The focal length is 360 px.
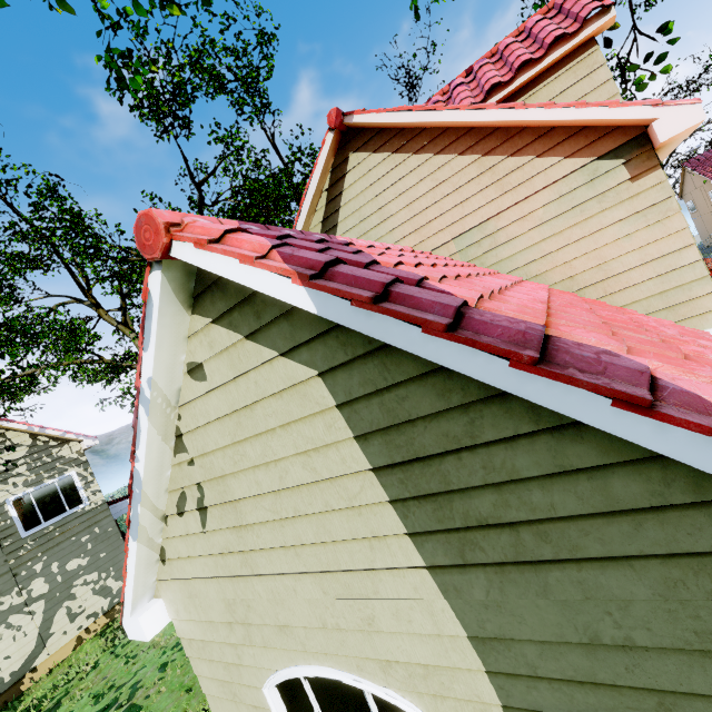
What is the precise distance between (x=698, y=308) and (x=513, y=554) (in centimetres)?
548

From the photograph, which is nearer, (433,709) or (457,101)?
(433,709)

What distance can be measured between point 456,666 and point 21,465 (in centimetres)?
1586

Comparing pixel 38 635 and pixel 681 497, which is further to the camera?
pixel 38 635

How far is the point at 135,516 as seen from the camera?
11.9ft

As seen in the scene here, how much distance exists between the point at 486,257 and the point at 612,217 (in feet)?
6.17

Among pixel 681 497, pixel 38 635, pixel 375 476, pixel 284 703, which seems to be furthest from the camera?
pixel 38 635

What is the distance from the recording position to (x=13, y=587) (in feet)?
36.8

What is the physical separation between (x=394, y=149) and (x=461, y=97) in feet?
4.75

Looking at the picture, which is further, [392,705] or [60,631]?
[60,631]

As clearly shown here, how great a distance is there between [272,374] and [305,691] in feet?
10.5

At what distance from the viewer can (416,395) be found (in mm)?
2207

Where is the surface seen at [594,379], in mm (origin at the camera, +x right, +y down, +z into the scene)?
(1011, 101, 1508)

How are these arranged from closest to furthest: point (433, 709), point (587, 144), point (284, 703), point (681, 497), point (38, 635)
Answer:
point (681, 497), point (433, 709), point (284, 703), point (587, 144), point (38, 635)

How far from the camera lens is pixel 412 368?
218cm

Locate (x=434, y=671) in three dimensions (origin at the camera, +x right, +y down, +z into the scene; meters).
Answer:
(0.57, 2.29, 2.59)

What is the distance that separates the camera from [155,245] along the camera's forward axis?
251cm

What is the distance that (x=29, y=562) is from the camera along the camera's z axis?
1168 cm

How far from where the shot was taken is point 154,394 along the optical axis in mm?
3068

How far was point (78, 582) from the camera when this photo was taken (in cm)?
1245

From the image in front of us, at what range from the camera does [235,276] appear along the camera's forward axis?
7.54 ft

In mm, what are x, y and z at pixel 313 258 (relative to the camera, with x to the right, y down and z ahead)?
(-261, -593, 2168)

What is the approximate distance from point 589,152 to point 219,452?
661 cm
